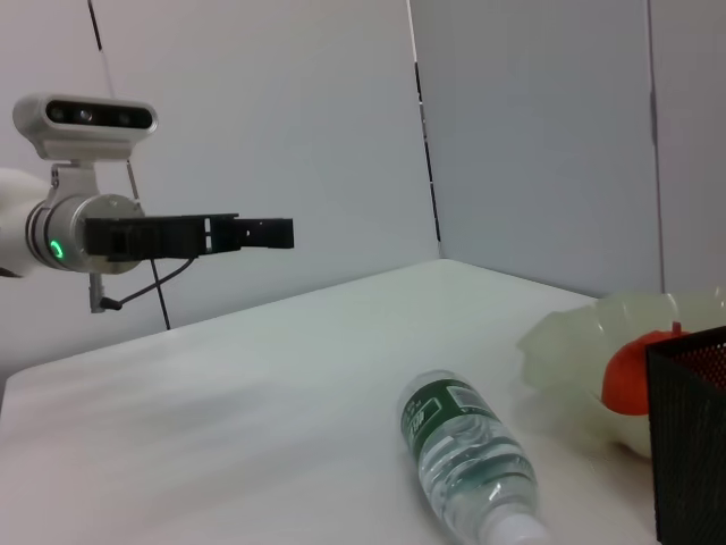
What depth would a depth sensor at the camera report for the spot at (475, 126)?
0.874 m.
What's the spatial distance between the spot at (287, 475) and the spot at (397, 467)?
0.078 m.
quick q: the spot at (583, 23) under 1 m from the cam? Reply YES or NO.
YES.
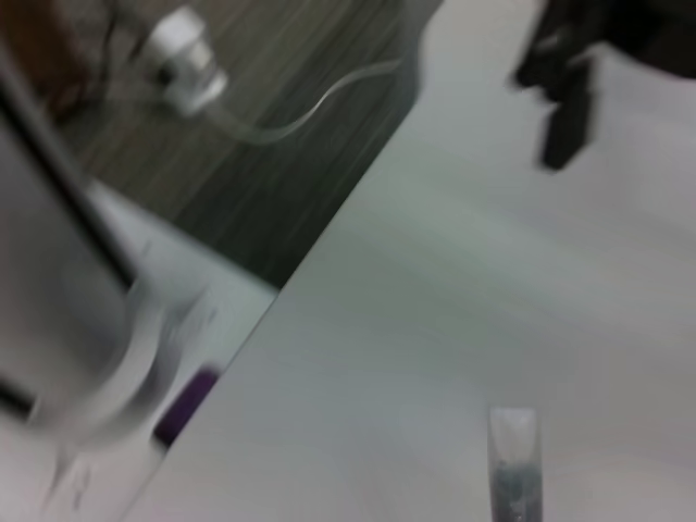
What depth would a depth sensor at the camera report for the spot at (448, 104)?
0.383 m.
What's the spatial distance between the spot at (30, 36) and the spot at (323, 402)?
1.110 m.
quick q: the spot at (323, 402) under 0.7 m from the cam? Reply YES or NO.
YES.
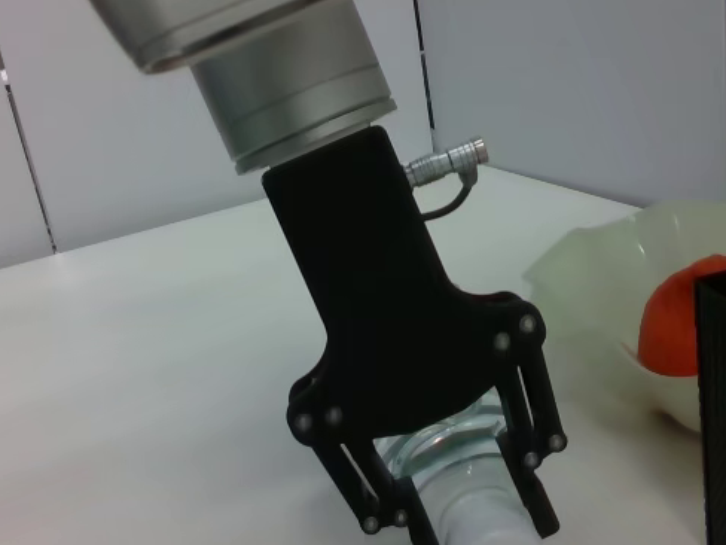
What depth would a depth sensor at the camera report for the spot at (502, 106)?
0.846 m.
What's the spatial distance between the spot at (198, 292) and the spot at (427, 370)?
0.433 m.
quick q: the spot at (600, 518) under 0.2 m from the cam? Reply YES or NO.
NO.
